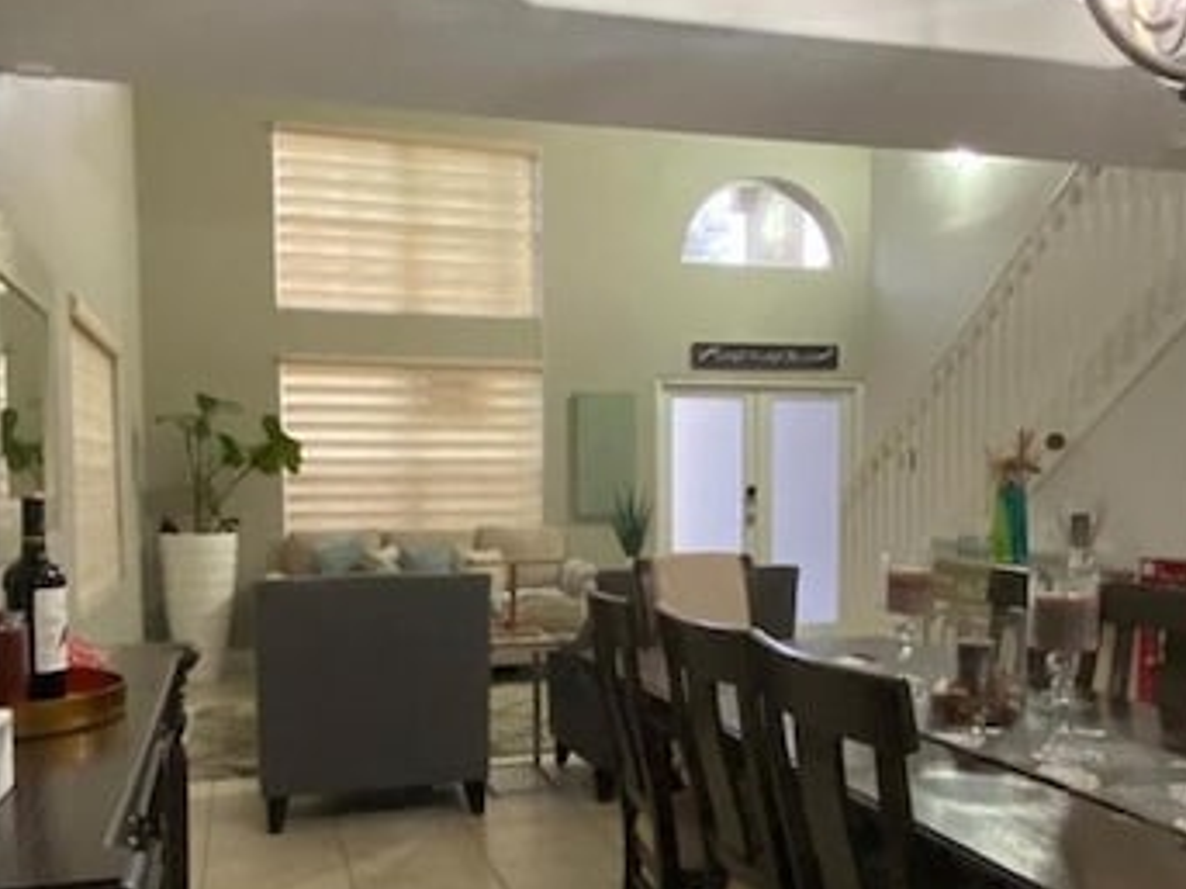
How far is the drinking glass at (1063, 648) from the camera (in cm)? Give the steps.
Edge pixels: (1064, 573), (1062, 725)
Real size ≈ 32.7 cm
Apparent size = √((1064 - 1062)² + (725 - 573)²) = 152 px
Focal length ≈ 1190 px
Distance = focal length · real size / apparent size = 1190 · 32.7 / 152 = 256.0 cm
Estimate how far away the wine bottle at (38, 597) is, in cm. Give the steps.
Edge pixels: (27, 497), (47, 698)
Real size ≈ 26.4 cm
Apparent size = √((47 - 27)² + (698 - 497)²) = 202 px
Distance = focal length · real size / apparent size = 1190 · 26.4 / 202 = 155.5 cm
